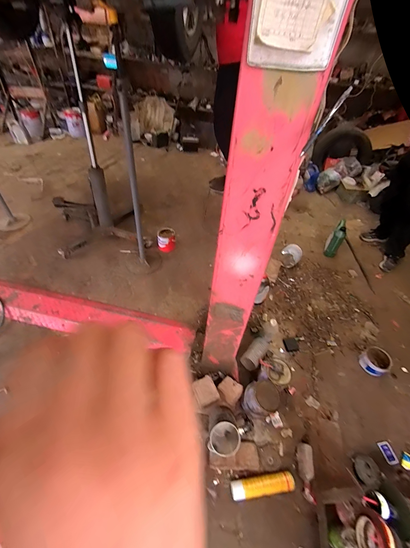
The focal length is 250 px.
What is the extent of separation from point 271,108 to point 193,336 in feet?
4.388

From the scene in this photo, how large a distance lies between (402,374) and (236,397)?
3.567 feet

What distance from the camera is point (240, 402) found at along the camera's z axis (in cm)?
140.4

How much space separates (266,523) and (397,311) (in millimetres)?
1634

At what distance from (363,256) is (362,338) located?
925 millimetres

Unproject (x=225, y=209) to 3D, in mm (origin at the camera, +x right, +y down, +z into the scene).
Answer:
(61, -192, 742)

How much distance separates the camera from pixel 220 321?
114.5 centimetres

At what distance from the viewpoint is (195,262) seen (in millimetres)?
2081

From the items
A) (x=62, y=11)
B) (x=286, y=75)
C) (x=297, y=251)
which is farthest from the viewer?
(x=297, y=251)

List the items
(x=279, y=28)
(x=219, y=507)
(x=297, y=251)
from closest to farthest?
(x=279, y=28) → (x=219, y=507) → (x=297, y=251)

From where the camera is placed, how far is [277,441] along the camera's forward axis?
4.289 feet

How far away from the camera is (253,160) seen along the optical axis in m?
0.631

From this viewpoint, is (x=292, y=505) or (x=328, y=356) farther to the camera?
(x=328, y=356)

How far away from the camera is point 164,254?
2.241 m

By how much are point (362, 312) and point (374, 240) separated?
0.988 meters

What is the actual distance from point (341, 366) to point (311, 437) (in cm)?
46.8

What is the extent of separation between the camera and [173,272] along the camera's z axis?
2083 millimetres

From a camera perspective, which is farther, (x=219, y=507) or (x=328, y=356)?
(x=328, y=356)

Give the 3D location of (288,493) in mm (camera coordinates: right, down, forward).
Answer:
(377, 985, 1143)

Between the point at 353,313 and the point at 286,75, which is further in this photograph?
the point at 353,313

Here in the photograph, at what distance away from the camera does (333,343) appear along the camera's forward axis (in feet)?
5.575

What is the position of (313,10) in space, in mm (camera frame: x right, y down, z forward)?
(175, -425, 403)

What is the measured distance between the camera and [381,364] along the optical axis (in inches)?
64.70
